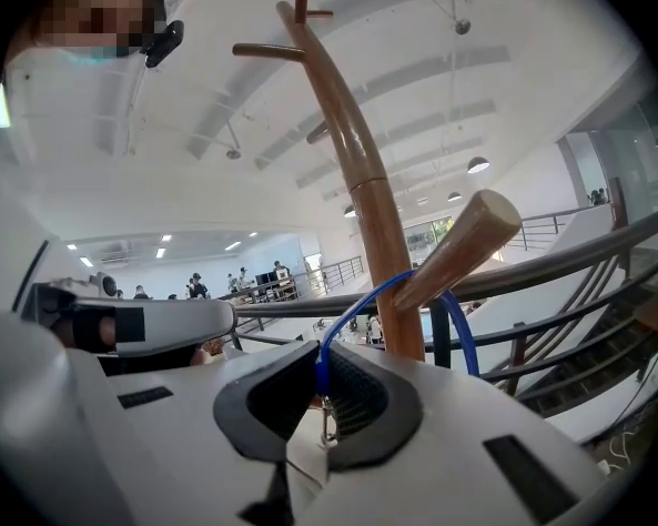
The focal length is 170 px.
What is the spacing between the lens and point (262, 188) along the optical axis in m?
3.89

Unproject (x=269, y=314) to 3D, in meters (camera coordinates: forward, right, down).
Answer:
(0.898, -0.339, 0.295)

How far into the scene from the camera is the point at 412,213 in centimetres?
575.8

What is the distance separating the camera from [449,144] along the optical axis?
11.505 ft

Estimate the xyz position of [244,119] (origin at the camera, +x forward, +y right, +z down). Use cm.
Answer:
(206.5, -137.5, -237.6)

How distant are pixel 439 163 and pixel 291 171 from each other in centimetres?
446.5

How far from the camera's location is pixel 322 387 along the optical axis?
0.09 metres

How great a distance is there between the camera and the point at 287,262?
5.17m

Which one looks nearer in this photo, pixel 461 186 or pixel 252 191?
pixel 252 191

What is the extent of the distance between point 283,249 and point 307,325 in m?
2.56

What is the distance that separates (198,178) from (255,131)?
59.64 inches

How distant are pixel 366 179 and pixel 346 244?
6.21m

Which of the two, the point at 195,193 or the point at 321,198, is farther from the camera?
the point at 321,198

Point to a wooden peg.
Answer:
(463,249)

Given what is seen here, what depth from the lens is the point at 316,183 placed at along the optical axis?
487.3 cm

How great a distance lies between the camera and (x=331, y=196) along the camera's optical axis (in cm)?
566.8

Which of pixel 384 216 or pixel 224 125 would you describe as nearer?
pixel 384 216

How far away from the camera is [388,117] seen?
107.99 inches
